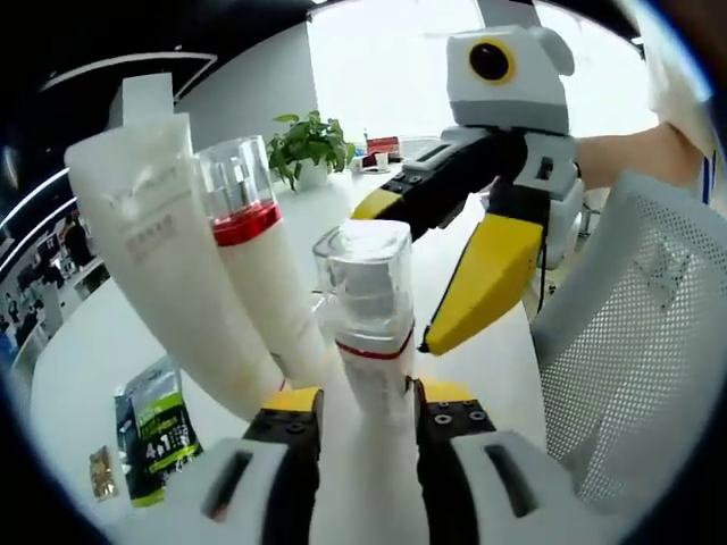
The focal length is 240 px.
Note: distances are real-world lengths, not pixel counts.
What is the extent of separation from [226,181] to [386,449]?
0.170m

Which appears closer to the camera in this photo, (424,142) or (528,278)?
(528,278)

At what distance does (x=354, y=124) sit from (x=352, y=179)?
1.567 m

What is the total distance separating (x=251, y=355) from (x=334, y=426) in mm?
74

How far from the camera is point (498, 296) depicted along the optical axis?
6.1 centimetres

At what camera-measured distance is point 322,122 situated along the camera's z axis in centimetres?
84.1

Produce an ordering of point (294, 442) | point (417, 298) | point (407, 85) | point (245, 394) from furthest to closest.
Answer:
point (407, 85)
point (417, 298)
point (245, 394)
point (294, 442)

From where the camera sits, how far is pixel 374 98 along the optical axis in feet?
6.135

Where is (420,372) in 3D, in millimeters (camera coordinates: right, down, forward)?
(38, 74, 161)

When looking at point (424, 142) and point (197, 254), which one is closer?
point (197, 254)

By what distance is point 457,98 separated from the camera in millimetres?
111

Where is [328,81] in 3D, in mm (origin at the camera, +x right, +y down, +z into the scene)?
(-398, -1934, 1840)

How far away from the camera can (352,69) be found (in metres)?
1.735

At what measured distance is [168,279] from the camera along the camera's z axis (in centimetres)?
6.4

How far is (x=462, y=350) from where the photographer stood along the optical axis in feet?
0.562

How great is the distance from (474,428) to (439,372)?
3.90 inches

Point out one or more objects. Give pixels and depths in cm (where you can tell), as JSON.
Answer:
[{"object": "small gold packet", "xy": [102, 471]}, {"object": "tall white tube", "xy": [159, 261]}, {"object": "mesh chair", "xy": [648, 341]}, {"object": "small white bottle", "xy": [370, 341], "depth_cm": 7.7}, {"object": "white table", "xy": [91, 341]}, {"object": "red-collared pump bottle", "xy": [252, 250], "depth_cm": 10.2}]

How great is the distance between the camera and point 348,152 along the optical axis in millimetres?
888
